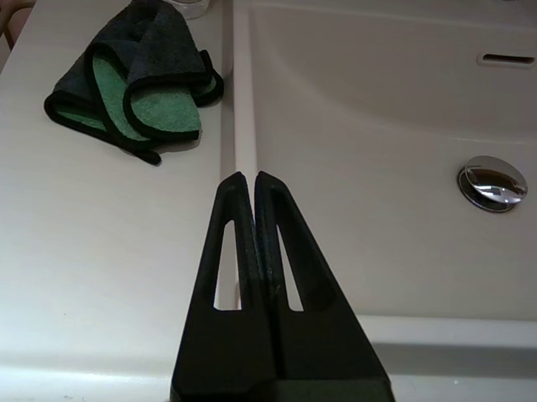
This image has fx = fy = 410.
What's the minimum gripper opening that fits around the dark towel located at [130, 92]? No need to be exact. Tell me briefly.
The dark towel located at [130, 92] is roughly 128 millimetres across.

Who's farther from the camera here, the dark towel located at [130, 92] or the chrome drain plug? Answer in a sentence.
Comparing the chrome drain plug and the dark towel located at [130, 92], the more distant object is the chrome drain plug.

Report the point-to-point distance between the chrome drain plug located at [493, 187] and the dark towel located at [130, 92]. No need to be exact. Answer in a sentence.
The vector from the chrome drain plug located at [493, 187] to the dark towel located at [130, 92] has a length of 390 millimetres.

